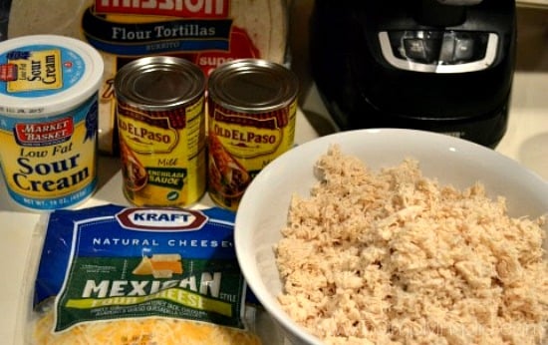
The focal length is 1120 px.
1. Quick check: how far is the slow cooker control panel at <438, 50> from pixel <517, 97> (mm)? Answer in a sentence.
The 3D distance between the slow cooker control panel at <438, 50> and pixel <517, 97> comes to 178 millimetres.
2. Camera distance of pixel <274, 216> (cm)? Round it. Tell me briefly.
The z-distance from the camera to pixel <274, 216> is 81 centimetres.
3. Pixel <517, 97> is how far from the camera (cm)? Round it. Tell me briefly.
Looking through the camera, pixel <517, 97> is about 102 centimetres away.
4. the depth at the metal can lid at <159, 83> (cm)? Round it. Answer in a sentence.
In camera coordinates, the metal can lid at <159, 83> has a depth of 85 centimetres.
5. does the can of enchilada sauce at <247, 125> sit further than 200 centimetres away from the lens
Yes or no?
No
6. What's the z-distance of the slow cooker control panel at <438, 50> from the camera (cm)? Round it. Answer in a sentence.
The estimated depth of the slow cooker control panel at <438, 50> from the camera is 87 centimetres.
